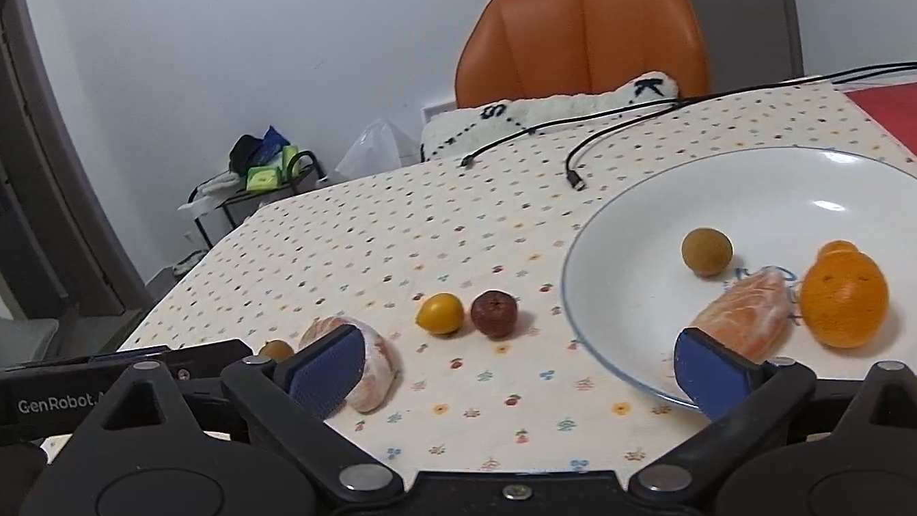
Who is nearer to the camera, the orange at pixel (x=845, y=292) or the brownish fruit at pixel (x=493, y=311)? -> the orange
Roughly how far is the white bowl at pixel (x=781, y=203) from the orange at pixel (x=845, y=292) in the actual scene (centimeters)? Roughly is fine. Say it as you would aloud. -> twelve centimetres
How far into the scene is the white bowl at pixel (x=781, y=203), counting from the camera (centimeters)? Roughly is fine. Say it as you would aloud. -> twenty-eight centimetres
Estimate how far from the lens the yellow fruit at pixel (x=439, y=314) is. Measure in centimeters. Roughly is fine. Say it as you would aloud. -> twenty-nine centimetres
